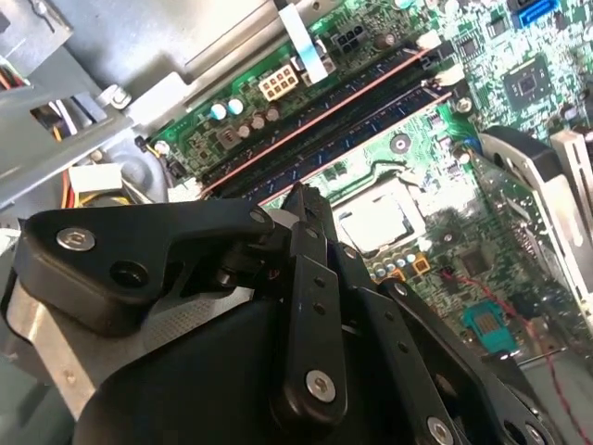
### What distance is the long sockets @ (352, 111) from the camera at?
Around 20.2 cm.

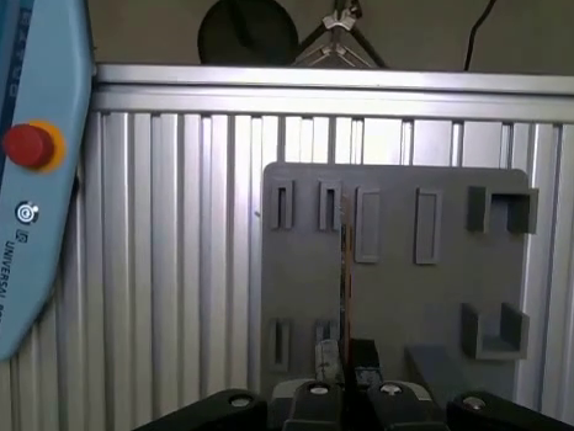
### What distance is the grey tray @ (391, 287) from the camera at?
Around 38.2 cm.

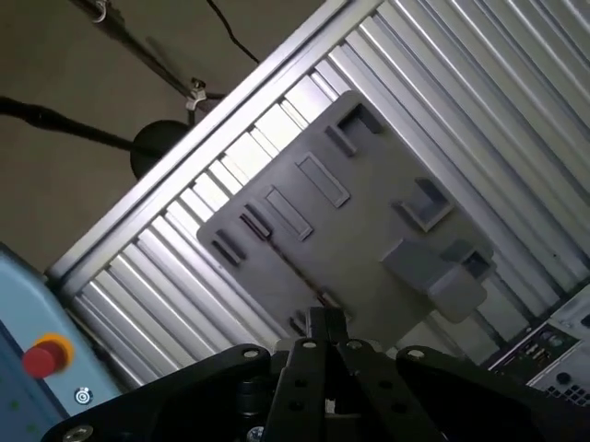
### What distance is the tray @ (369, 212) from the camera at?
Around 35.1 cm.

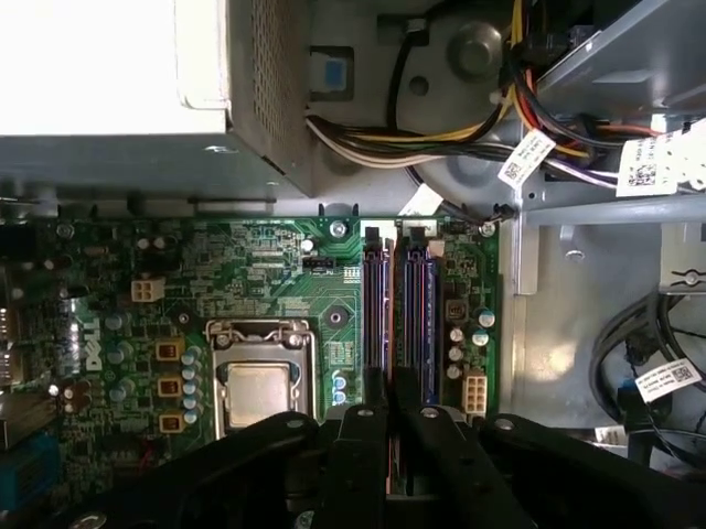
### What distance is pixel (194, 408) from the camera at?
Around 21.5 cm.

